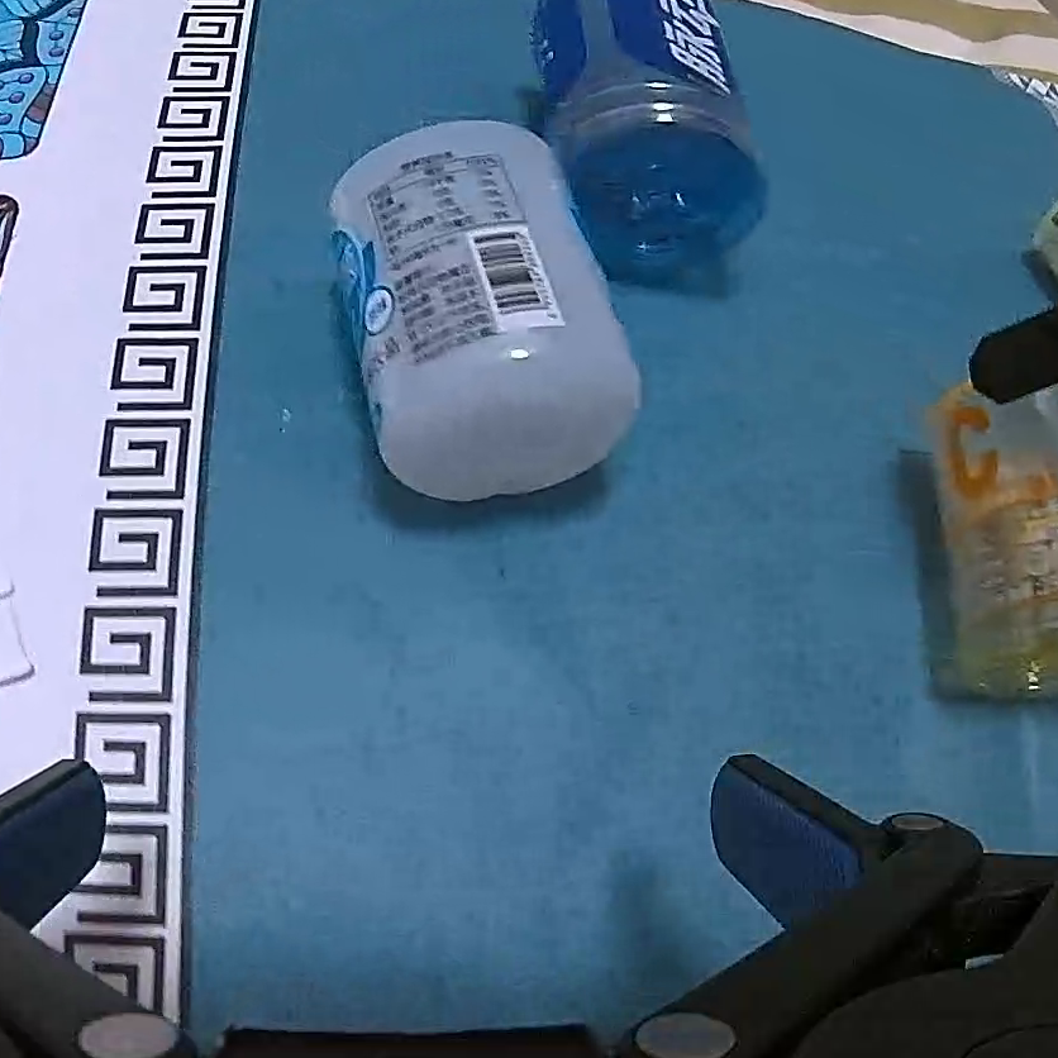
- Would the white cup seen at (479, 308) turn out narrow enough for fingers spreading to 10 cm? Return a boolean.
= true
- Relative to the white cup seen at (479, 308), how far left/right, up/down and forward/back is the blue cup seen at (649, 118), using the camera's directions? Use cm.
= 4.7 right, 6.2 up, 3.3 forward
